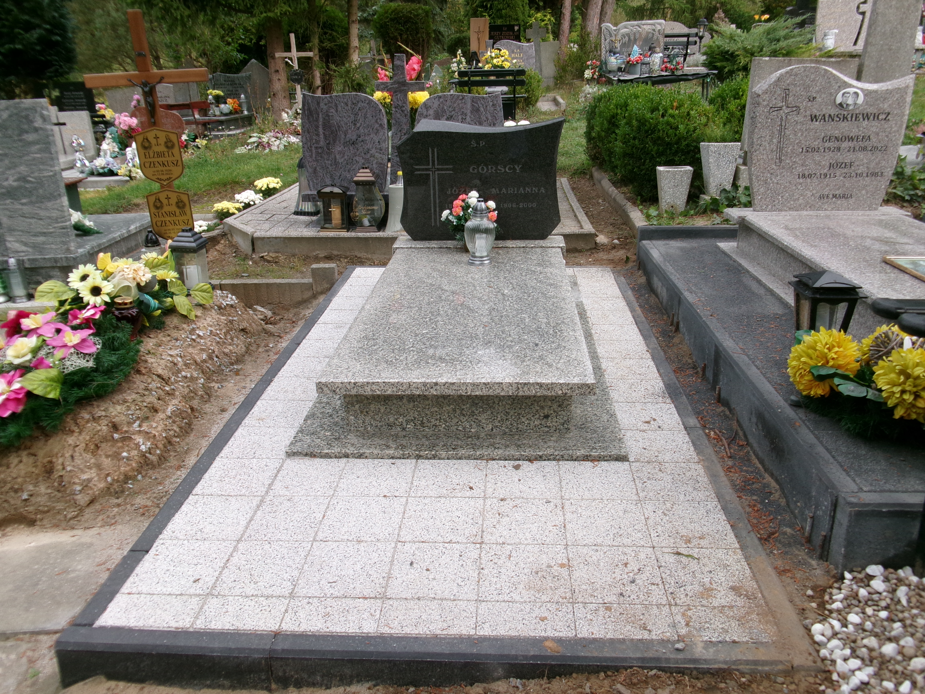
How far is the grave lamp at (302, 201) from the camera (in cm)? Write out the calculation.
Edges: (302, 157), (296, 215)
True span ≈ 37.7 cm
Apparent span = √((302 − 296)² + (215 − 157)²) = 58 px
Focal length ≈ 750 px
Depth = focal length × true span / apparent span = 750 × 37.7 / 58 = 487.5 cm
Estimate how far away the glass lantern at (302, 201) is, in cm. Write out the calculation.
Edges: (301, 156), (296, 215)
True span ≈ 38.1 cm
Apparent span = √((301 − 296)² + (215 − 156)²) = 59 px
Depth = focal length × true span / apparent span = 750 × 38.1 / 59 = 484.3 cm
